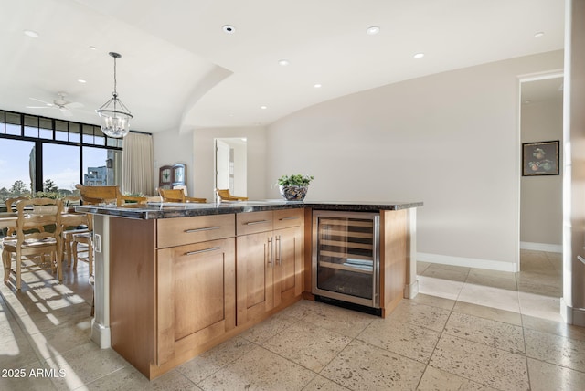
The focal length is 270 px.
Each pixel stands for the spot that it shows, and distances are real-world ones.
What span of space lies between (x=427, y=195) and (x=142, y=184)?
775 centimetres

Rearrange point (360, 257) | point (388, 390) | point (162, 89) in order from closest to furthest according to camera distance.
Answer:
1. point (388, 390)
2. point (360, 257)
3. point (162, 89)

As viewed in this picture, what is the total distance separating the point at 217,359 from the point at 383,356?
3.27ft

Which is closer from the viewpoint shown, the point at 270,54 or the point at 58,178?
the point at 270,54

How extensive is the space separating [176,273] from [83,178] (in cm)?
776

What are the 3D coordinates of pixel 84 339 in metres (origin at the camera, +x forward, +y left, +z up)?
(1.82, 1.40, -0.97)

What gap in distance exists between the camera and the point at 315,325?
2016 millimetres

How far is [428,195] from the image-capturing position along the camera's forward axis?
13.5 ft

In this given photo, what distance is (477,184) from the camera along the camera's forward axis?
3748 mm

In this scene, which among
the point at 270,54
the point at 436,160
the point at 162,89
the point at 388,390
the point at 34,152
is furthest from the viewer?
the point at 34,152

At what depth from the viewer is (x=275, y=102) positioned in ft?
16.4

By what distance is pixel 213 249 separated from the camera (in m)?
1.62

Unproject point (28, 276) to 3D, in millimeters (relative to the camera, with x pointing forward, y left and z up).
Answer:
(3254, 3182, -976)

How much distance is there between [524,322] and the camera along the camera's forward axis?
2072mm

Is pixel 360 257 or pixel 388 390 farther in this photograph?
pixel 360 257

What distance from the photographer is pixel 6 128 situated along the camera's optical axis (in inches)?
243

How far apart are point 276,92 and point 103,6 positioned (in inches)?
102

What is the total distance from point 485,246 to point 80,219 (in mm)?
5517

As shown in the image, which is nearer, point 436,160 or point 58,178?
point 436,160

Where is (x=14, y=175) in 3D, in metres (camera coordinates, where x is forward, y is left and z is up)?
(6.28, 6.48, 0.46)

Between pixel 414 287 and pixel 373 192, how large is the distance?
7.12 feet

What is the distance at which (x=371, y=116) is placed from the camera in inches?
180

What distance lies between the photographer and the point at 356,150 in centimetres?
478
